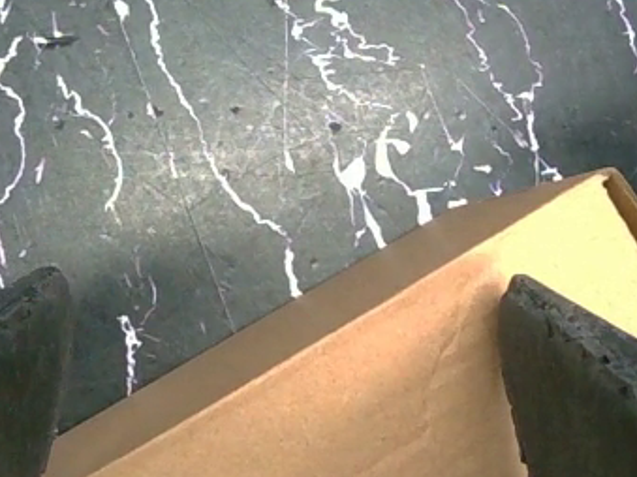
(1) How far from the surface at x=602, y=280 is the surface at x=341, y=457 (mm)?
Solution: 59
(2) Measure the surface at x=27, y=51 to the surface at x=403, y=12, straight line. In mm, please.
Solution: 111
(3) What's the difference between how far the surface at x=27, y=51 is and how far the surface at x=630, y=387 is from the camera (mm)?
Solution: 131
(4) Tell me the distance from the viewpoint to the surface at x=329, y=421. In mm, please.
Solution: 143
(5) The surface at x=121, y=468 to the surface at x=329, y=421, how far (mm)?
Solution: 36
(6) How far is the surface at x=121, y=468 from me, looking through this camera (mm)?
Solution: 135
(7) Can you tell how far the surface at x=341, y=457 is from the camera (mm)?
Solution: 143
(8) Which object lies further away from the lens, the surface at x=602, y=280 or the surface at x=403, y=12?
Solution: surface at x=403, y=12
